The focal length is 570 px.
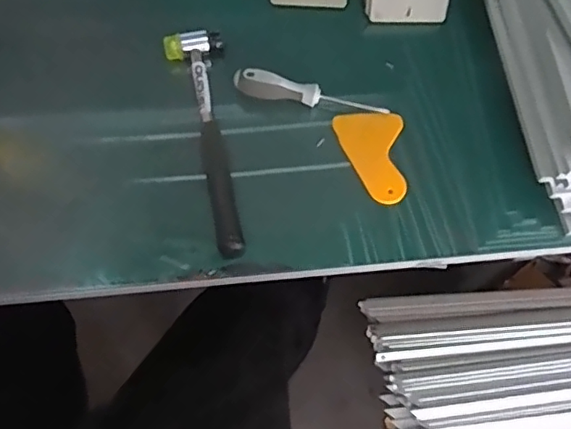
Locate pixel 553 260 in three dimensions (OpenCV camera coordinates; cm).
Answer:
(50.7, 8.8, 106.8)

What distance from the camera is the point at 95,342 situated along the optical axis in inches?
45.98

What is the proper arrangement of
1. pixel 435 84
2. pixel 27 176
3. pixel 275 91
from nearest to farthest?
pixel 275 91 < pixel 435 84 < pixel 27 176

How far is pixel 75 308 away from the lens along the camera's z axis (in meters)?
1.125

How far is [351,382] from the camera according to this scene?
1137 millimetres

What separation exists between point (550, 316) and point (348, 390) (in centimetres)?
55.5

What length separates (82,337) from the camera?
1151mm

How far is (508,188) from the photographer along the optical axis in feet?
1.996

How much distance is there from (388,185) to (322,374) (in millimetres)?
672

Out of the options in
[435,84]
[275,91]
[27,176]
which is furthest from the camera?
[27,176]

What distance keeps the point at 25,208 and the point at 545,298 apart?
89.8cm

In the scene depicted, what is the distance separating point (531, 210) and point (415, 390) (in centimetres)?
23.3

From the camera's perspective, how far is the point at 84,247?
1.084 m

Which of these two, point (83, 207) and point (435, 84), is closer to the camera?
point (435, 84)

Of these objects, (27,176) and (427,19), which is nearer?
(427,19)

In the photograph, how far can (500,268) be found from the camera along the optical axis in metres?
1.047

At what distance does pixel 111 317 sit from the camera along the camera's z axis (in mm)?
1166

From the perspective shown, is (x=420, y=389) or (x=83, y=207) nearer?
(x=420, y=389)

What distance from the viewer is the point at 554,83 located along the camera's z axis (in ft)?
1.626

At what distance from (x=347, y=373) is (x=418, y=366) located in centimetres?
51.8

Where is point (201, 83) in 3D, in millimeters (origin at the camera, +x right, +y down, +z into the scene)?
(-85, -132, 577)

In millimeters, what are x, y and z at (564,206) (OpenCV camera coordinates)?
(265, -8, 535)

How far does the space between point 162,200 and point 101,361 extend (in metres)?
0.362
